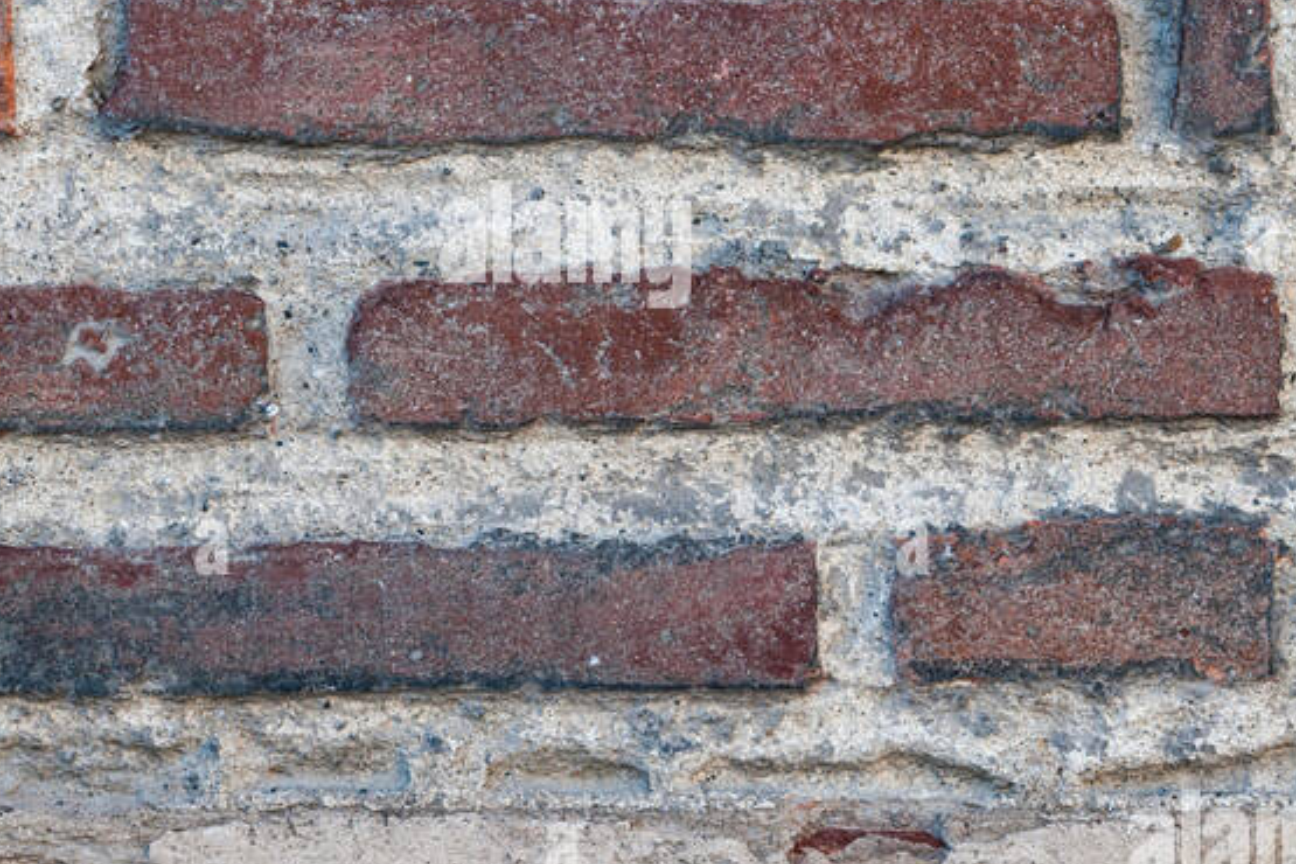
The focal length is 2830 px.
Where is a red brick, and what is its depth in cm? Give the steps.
Position in the image: (615, 66)
Edge pixels: (122, 66), (1115, 66)
Size in pixels = 1115 - 122 = 993 px
Real size ≈ 27.0 cm
Depth = focal length * real size / size in pixels = 2830 * 27.0 / 993 = 76.9 cm
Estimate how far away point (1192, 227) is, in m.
0.771
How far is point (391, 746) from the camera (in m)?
0.775
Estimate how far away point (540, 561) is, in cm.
76.9
